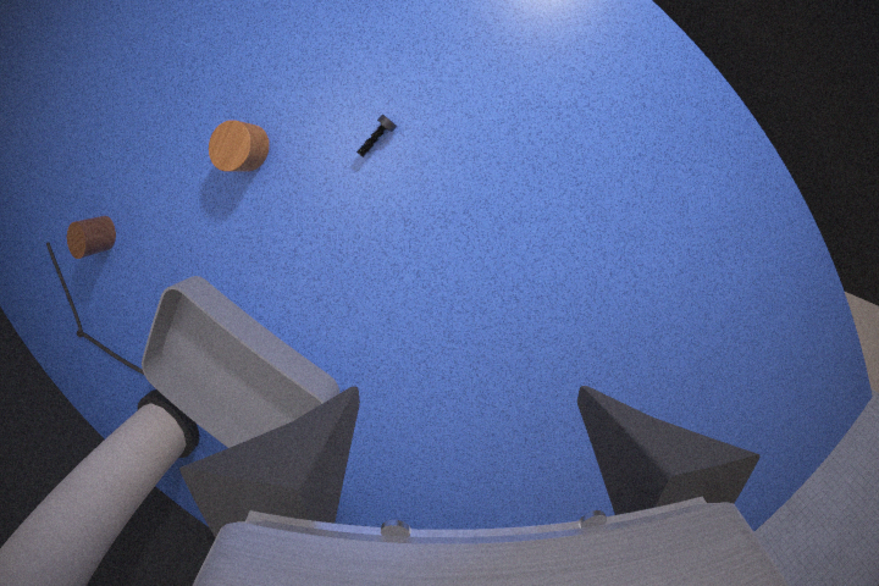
Does the cylinder near column 90, row 236 lie on the left-hand or right-hand side of the gripper? Answer in a sentence. The cylinder near column 90, row 236 is positioned to the gripper's left.
Which one is the hand closer to, the cylinder near column 238, row 147 or the tray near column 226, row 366? Answer in a sentence. When the cylinder near column 238, row 147 and the tray are compared by distance to the fingertips, the closer is the cylinder.
How far must the fingertips go to be at the surface at column 531, row 16? A rough figure will do. Answer in a sentence. Distance from the claw tips to the surface at column 531, row 16 is estimated at 29 centimetres.
The bolt: lateral and vertical shift needed to align the TCP? A rough figure will do. Answer in a sentence. To face the bolt head-on, the hand should translate 6 centimetres to the left and 10 centimetres up.
left or right of the gripper, the surface at column 216, row 15? Answer in a sentence. The surface at column 216, row 15 is positioned to the gripper's left.
Does the surface at column 166, row 258 appear on the left or right relative to the tool tip? Answer in a sentence. To reach the surface at column 166, row 258, the hand has to go left.
